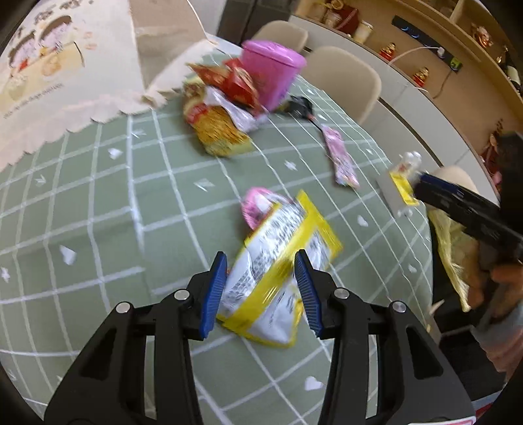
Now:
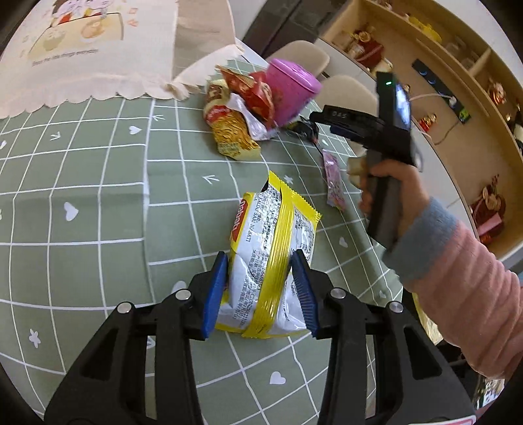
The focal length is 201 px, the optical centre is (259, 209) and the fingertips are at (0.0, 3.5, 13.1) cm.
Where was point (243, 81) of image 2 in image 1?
[217, 73]
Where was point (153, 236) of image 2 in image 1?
[153, 262]
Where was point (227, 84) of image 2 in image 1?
[202, 81]
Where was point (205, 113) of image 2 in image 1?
[185, 115]
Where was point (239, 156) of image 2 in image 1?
[230, 153]
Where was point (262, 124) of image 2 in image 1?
[247, 112]
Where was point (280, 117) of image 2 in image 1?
[267, 100]
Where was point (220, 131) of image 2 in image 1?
[204, 130]
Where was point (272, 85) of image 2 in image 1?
[251, 70]
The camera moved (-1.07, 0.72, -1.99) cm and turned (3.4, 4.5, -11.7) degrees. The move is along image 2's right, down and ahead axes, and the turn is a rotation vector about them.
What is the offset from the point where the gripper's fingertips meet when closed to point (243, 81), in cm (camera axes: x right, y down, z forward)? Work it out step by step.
In image 1: (217, 73)
Lens distortion: noticeable, but triangulation still works here
Without the rotation = (217, 73) rotated by (-3.4, -4.5, 11.7) degrees = (229, 81)
Shift in x = 229 - 243 = -14 px
Pixels from centre = 229 - 259 = -30 px
Depth = (focal length * move right - pixels from centre * move ahead) / shift = (201 * (-1.07) - (-30) * (-1.99)) / (-14) = (-215.07 - 59.7) / (-14) = -274.77 / (-14) = 19.6 cm
Right of the camera ~ -1.9 cm
Down from the camera ~ -14.5 cm
Offset = (right, down, depth) - fingertips = (-1.9, -14.5, 19.6) - (0.0, 3.5, 13.1) = (-1.9, -18.0, 6.5) cm
Would closing now pinch that exact spot? no
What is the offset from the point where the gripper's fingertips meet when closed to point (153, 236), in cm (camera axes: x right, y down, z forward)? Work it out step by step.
In image 1: (153, 262)
Lens distortion: too large to triangulate
Depth ~ 13.6 cm
Right of the camera ~ -8.0 cm
Down from the camera ~ 2.1 cm
Offset = (right, down, depth) - fingertips = (-8.0, 2.1, 13.6) - (0.0, 3.5, 13.1) = (-8.0, -1.4, 0.5) cm
Would closing now pinch that exact spot? no
